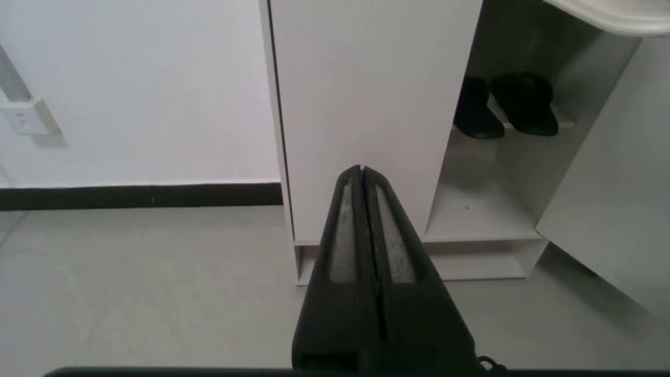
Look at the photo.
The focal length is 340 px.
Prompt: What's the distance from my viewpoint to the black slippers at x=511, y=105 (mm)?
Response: approx. 577 mm

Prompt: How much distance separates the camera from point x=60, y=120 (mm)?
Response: approx. 721 mm

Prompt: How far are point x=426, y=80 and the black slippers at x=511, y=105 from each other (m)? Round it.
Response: approx. 0.24 m

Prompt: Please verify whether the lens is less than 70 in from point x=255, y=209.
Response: yes

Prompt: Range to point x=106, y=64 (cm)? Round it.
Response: approx. 65 cm

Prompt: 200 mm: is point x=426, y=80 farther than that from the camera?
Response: yes

